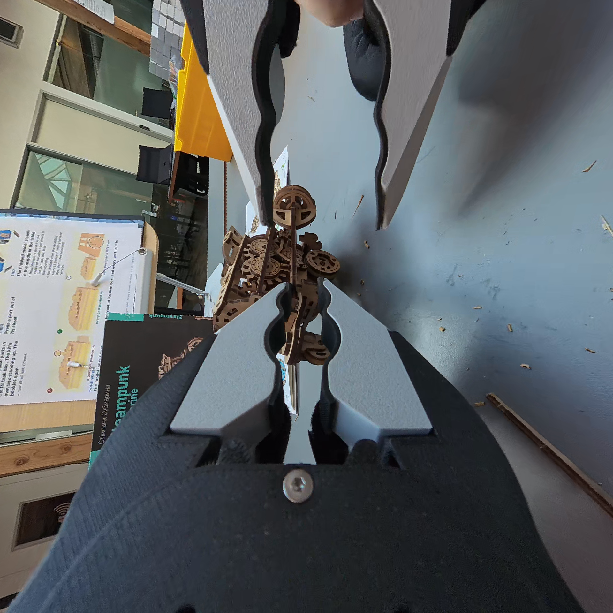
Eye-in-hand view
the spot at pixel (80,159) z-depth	379 centimeters
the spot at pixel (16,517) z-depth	295 centimeters
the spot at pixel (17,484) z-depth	301 centimeters
